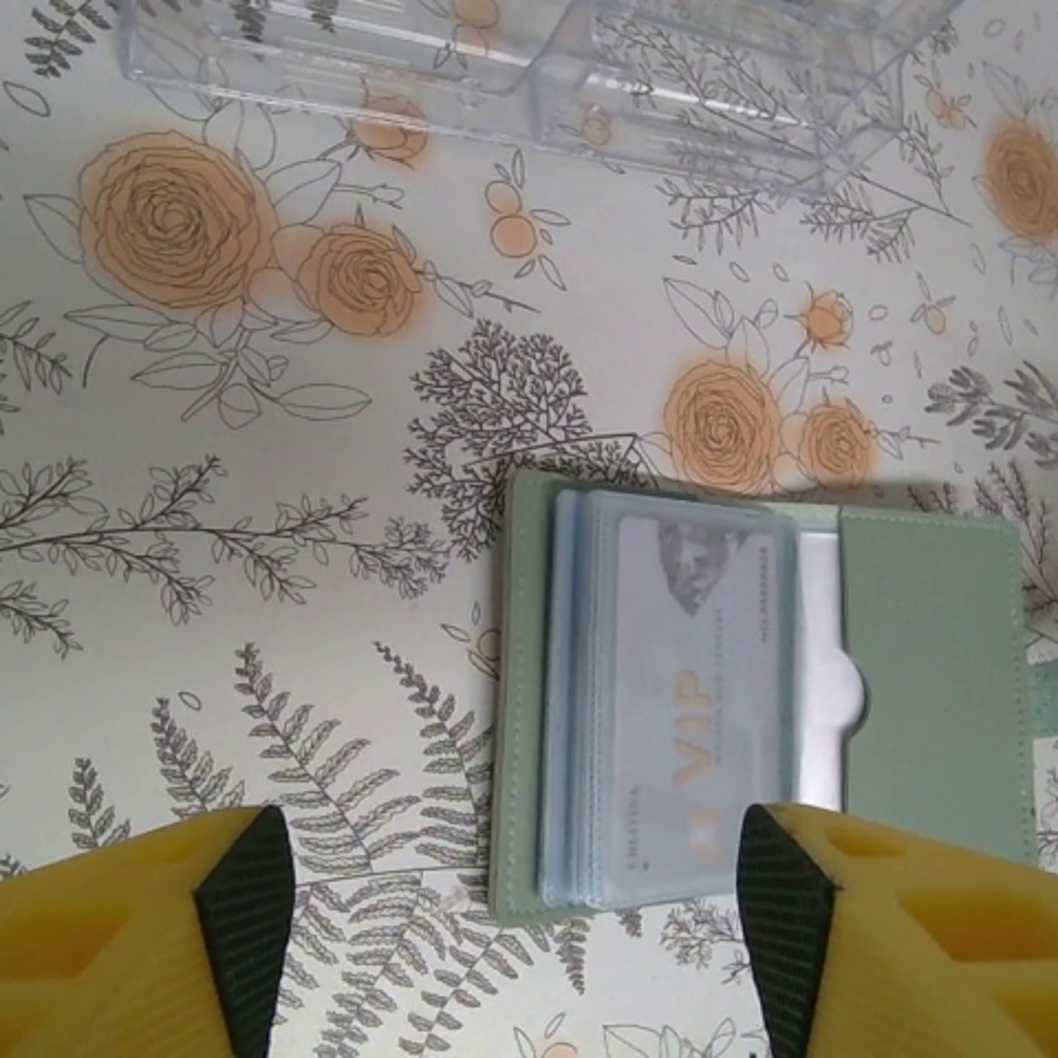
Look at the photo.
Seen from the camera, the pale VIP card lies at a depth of 21.4 cm.
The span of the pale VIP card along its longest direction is 9.5 cm.
